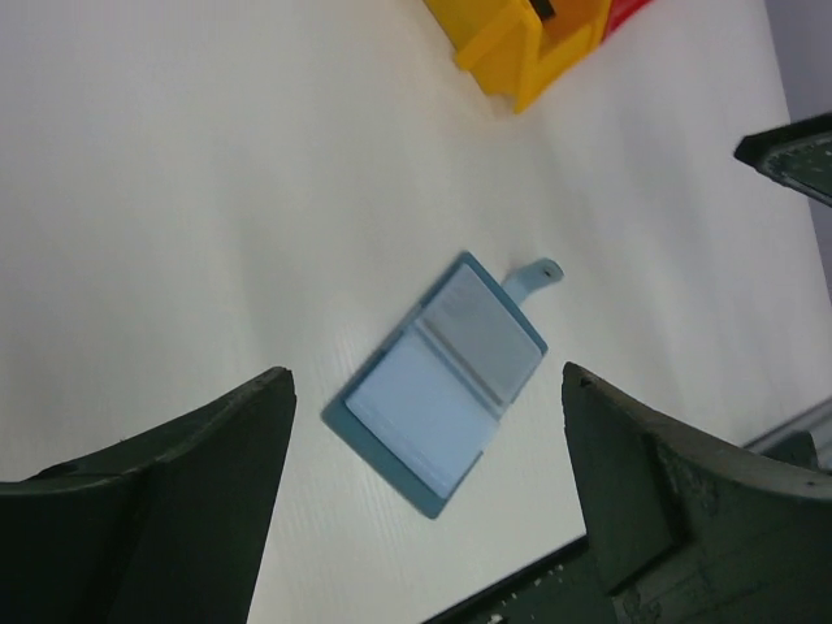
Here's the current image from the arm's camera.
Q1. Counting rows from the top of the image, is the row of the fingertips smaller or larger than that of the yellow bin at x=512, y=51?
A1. larger

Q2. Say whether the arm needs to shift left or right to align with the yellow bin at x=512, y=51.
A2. right

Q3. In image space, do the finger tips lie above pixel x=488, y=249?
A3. no

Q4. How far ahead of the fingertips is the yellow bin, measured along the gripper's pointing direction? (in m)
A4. 0.29 m

